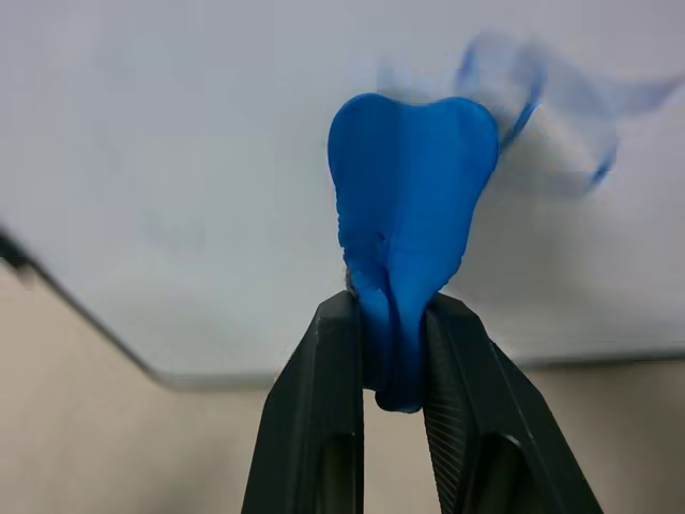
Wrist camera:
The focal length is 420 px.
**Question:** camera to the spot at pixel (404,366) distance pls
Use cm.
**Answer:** About 8.3 cm.

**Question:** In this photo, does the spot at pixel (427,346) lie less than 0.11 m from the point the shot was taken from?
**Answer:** yes

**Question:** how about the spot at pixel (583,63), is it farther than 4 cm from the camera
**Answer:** yes

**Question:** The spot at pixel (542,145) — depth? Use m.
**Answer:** The spot at pixel (542,145) sits about 0.101 m away.

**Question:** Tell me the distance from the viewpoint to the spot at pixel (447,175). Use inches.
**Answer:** It's 3.7 in away.

